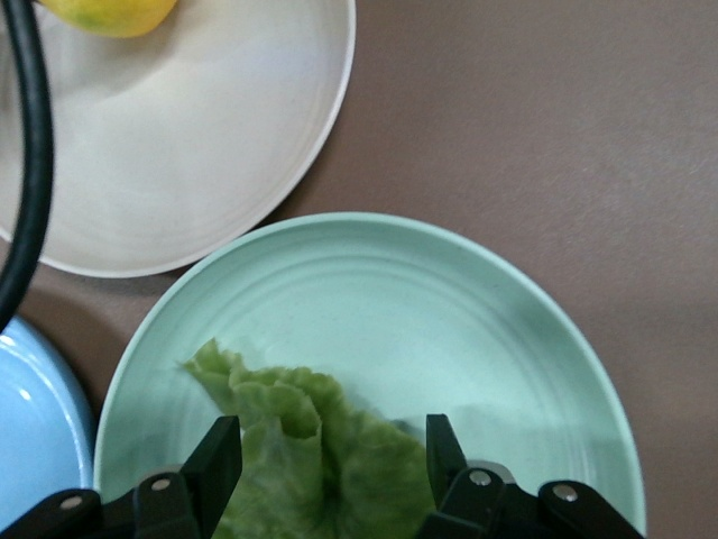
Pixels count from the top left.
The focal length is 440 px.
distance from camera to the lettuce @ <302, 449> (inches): 6.0
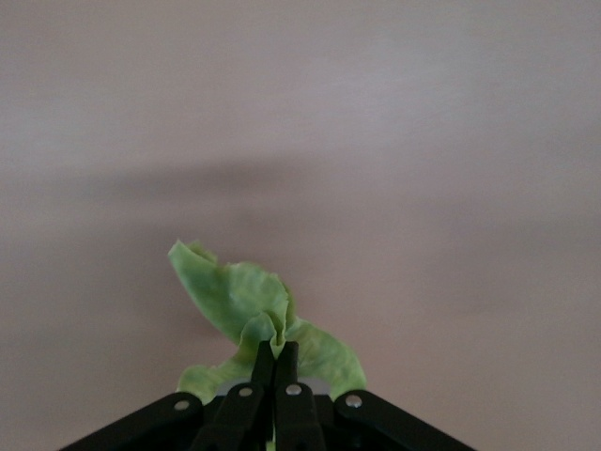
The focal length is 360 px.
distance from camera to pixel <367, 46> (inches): 12.8
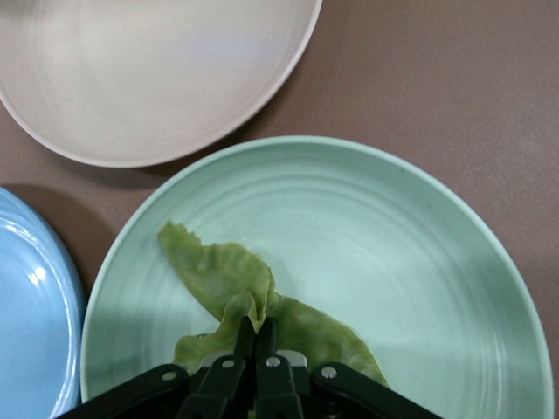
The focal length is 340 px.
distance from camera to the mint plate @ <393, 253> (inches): 6.1
